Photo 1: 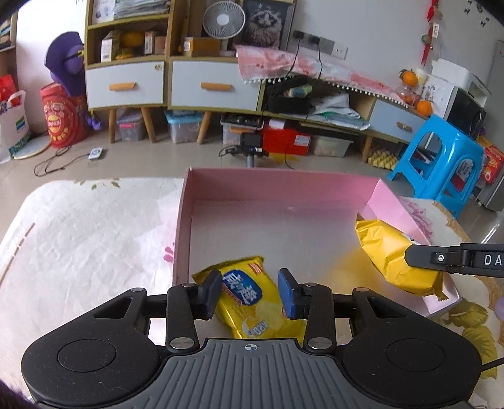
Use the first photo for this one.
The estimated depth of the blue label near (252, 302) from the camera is 16.1cm.
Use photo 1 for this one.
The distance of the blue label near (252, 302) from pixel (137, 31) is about 118.7cm.
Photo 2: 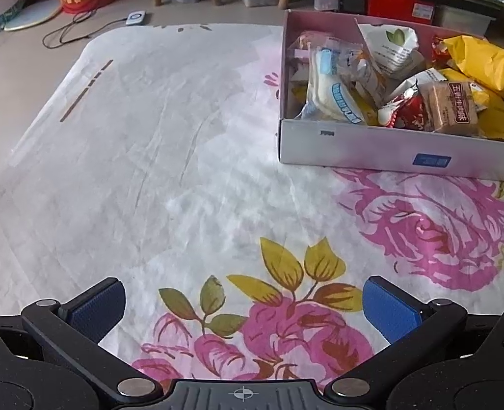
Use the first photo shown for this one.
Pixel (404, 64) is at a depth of 96.2cm.
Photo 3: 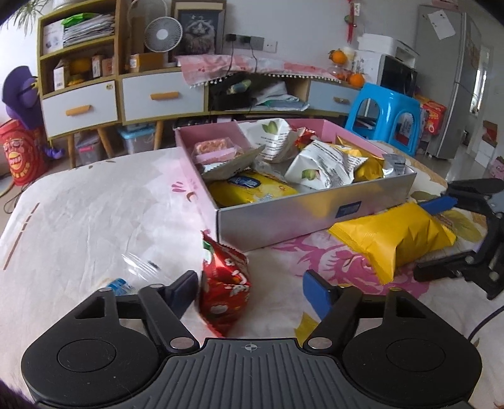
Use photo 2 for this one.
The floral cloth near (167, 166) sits 29.7cm from the camera.
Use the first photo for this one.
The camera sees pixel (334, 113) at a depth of 95.4cm.
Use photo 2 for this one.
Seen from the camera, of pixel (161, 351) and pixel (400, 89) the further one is pixel (400, 89).
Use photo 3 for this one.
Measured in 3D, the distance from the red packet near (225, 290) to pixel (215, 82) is 102.5cm.
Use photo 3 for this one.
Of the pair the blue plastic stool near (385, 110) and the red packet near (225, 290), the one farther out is the blue plastic stool.
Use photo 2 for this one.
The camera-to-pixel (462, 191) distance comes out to 27.3cm.
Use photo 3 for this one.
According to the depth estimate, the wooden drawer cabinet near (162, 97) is 85.8cm from the camera.
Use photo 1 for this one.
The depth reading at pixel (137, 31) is 71.8cm.
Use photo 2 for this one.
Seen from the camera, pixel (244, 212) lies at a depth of 27.0cm.
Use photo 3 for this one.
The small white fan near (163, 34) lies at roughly 76.5cm from the camera.
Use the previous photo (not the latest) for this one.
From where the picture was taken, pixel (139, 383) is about 6.2cm away.
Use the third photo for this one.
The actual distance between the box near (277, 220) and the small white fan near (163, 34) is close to 110.2cm.
